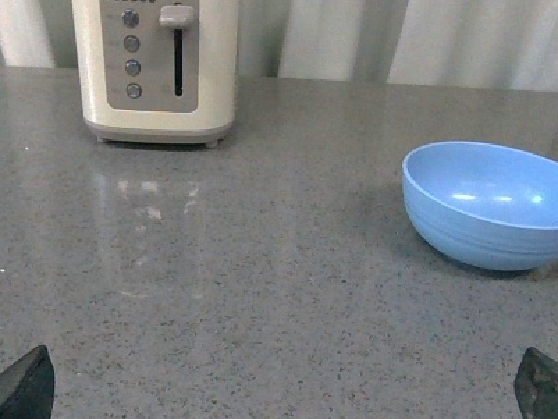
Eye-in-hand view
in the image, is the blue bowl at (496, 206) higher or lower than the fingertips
Higher
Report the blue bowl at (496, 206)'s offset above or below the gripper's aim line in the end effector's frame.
4.7 inches down
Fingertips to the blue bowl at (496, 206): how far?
About 15.6 inches
